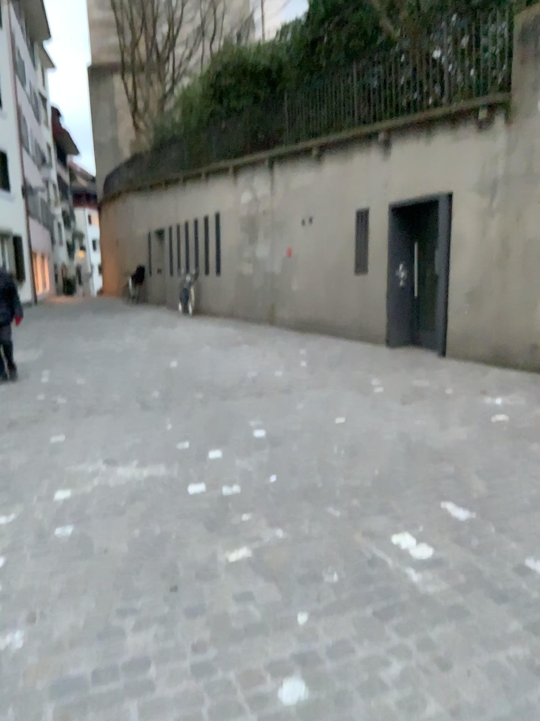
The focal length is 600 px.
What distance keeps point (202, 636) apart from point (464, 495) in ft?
5.50

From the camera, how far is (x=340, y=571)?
2.48 m

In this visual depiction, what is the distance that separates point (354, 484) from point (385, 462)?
429 mm

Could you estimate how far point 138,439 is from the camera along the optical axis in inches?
183

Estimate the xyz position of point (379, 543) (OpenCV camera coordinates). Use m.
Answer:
(0.50, 0.86, 2.70)

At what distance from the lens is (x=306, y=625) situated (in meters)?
2.12

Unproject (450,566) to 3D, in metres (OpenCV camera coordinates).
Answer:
(0.74, 0.87, 2.46)

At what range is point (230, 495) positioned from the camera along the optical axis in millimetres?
3418

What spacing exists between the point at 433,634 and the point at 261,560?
0.84 metres

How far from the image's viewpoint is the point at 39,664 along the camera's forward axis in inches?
79.1

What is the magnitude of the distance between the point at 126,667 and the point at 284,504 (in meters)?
1.42

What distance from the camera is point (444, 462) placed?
372cm

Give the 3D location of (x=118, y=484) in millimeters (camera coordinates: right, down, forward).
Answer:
(-932, 814, 3715)

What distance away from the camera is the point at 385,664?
6.19 ft

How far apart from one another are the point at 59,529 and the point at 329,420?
2.30 m

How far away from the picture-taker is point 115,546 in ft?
9.44

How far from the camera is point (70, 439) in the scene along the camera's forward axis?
477 cm
